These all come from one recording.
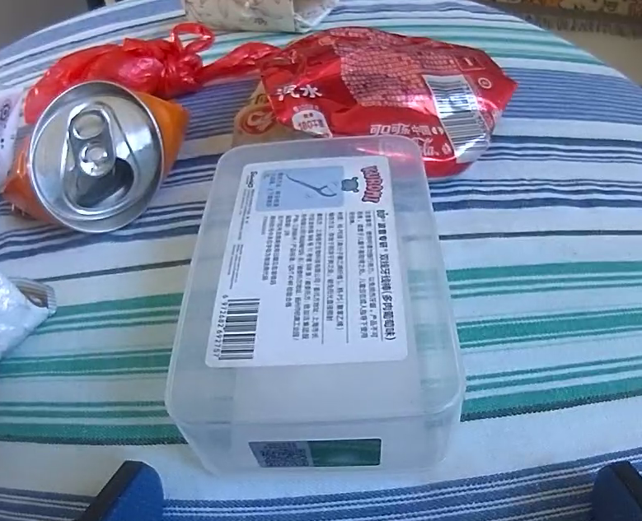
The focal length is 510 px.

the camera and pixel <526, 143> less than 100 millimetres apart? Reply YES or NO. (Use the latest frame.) NO
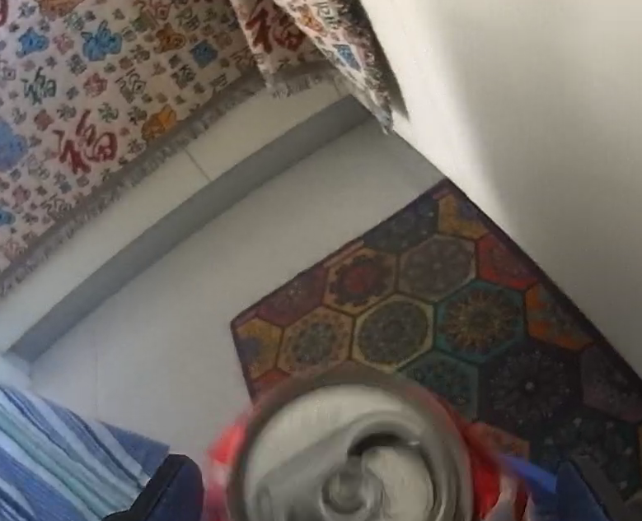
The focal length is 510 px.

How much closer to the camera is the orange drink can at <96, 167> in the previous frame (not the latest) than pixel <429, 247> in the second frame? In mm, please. 652 millimetres
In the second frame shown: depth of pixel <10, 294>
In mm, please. 1008 millimetres
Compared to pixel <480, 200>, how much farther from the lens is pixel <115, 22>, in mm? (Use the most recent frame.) 128 millimetres
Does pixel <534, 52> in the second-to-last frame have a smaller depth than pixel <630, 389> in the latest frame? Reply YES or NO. YES
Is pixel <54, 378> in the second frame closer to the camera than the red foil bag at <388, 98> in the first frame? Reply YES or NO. NO
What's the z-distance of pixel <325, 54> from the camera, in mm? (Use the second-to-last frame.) 173 millimetres
